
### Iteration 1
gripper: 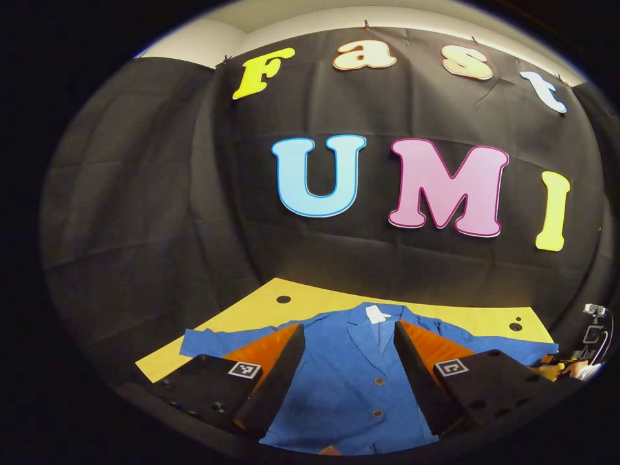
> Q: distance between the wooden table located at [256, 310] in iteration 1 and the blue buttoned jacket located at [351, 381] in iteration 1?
Roughly 44.3 centimetres.
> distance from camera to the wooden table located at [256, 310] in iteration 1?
69.1 centimetres.

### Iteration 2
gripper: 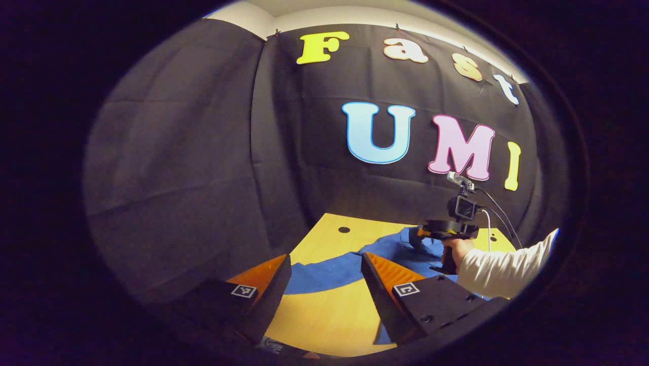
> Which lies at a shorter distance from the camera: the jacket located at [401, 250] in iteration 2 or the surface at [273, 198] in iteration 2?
The jacket located at [401, 250] in iteration 2 is closer.
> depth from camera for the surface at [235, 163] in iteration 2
Its depth is about 67.9 centimetres.
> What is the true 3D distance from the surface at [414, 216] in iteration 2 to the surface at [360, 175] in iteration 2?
roughly 38.0 centimetres
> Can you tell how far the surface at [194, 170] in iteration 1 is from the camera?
83.2 centimetres from the camera.
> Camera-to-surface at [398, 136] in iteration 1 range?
51.6 centimetres or so.
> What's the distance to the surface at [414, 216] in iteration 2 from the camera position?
The camera is 74.8 centimetres from the surface at [414, 216] in iteration 2.
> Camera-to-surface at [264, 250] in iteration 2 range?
It's 87.9 centimetres away.
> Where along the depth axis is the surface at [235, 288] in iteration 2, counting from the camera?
The camera is 6.8 centimetres from the surface at [235, 288] in iteration 2.
